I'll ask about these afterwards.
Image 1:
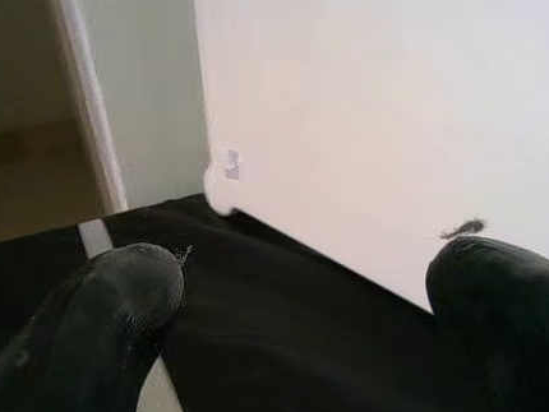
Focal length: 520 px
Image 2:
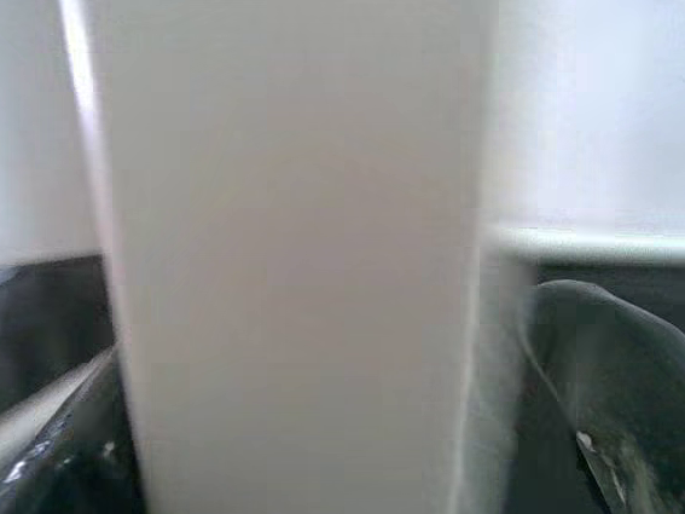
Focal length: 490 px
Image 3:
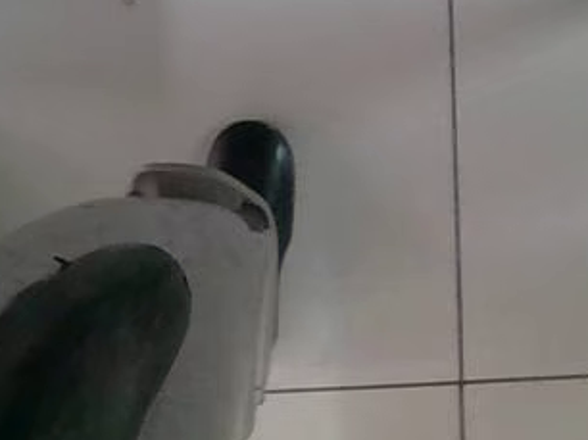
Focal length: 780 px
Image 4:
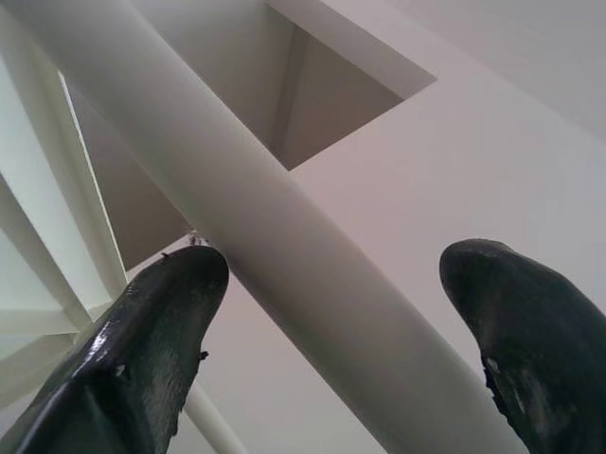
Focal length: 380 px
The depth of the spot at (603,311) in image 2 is 75 mm.
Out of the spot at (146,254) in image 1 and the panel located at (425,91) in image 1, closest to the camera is the spot at (146,254) in image 1.
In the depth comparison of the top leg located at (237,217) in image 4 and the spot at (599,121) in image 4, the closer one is the top leg located at (237,217) in image 4.
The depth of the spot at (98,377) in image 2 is 71 mm.
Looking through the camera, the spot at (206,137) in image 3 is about 598 mm away.
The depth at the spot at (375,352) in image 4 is 83 mm.
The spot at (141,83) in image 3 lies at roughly 595 mm from the camera.
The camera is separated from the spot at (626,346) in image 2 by 69 mm.
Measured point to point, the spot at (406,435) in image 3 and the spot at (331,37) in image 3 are 329 mm apart.
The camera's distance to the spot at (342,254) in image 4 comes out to 91 mm.
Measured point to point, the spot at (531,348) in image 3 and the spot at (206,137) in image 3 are 306 mm apart.
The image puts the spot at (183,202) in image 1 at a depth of 578 mm.
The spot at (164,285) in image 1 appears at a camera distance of 88 mm.
